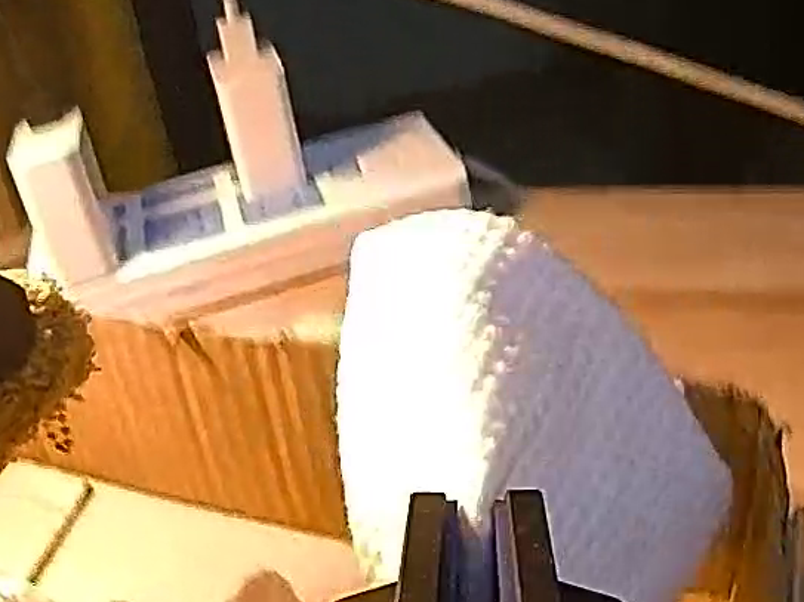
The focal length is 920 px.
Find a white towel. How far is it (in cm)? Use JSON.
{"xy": [486, 373], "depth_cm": 13.9}
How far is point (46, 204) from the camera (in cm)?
31.5
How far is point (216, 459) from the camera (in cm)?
24.6
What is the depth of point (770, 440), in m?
0.17
